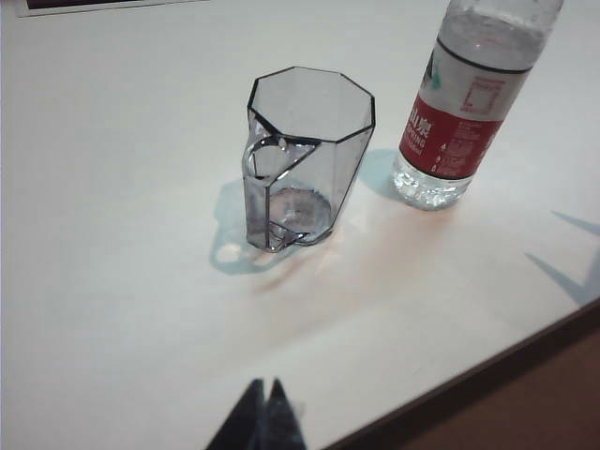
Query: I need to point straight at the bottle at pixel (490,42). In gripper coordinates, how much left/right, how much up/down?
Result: right 11.8 cm, up 5.1 cm
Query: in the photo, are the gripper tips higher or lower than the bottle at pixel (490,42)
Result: lower
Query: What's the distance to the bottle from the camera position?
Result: 25.9 cm
